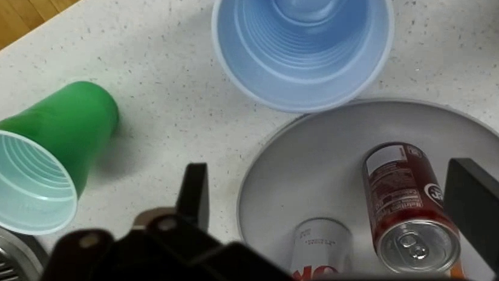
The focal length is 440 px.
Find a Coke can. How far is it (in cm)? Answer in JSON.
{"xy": [322, 249], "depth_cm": 39.1}
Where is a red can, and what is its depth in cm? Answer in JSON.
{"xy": [400, 194], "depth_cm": 31.3}
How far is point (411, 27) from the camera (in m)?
0.331
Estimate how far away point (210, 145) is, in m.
0.413
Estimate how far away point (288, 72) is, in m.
0.275
